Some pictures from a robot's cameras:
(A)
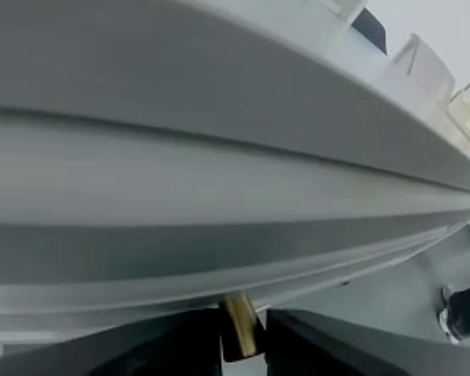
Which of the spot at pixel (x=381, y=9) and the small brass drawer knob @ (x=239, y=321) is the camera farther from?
the spot at pixel (x=381, y=9)
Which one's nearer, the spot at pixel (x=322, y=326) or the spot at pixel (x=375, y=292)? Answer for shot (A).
the spot at pixel (x=322, y=326)
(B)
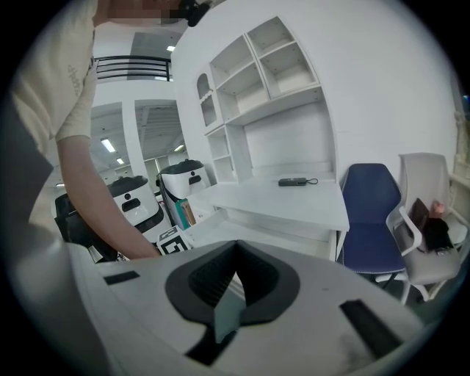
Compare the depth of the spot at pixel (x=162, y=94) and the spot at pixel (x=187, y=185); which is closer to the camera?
the spot at pixel (x=187, y=185)
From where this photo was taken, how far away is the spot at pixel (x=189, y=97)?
141.3 cm
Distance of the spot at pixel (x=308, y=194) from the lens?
45.5 cm
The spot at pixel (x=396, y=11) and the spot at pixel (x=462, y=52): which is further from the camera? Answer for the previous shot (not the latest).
the spot at pixel (x=462, y=52)
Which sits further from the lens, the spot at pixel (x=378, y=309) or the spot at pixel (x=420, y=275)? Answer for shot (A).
the spot at pixel (x=420, y=275)
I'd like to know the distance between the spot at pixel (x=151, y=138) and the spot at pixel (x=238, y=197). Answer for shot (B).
464.5 cm
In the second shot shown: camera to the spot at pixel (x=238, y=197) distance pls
64.0 cm
